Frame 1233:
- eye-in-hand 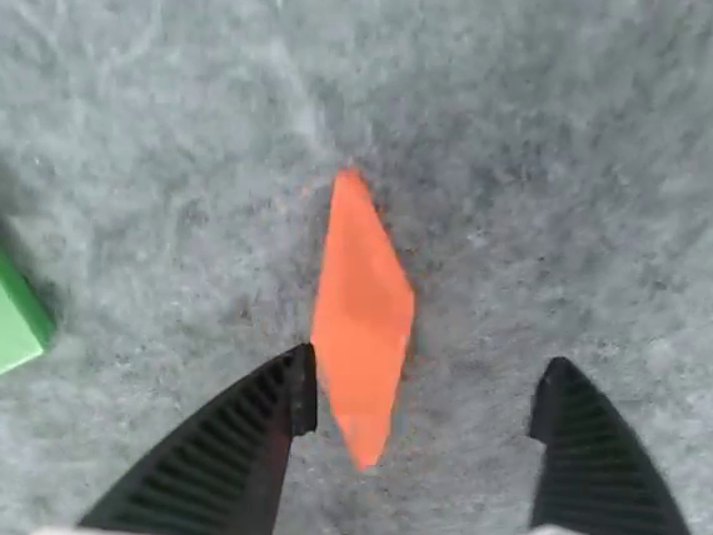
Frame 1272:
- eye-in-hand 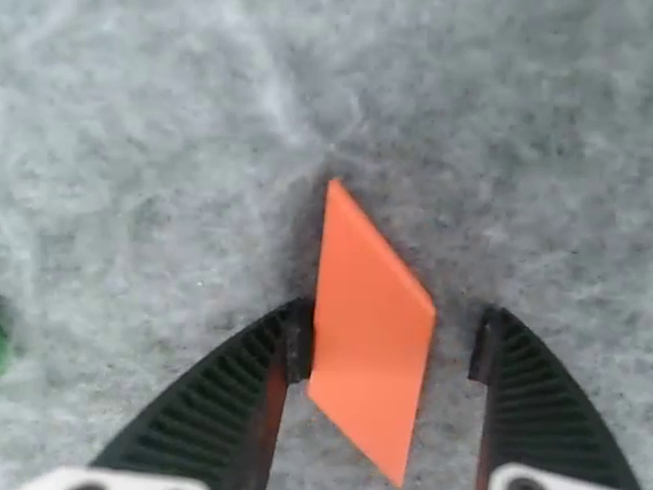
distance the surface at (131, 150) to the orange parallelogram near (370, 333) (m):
0.061
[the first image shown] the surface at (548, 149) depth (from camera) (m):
0.142
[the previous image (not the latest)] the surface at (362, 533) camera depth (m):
0.174
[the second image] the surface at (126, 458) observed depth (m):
0.082
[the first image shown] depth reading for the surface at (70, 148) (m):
0.141
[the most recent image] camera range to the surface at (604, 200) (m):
0.104
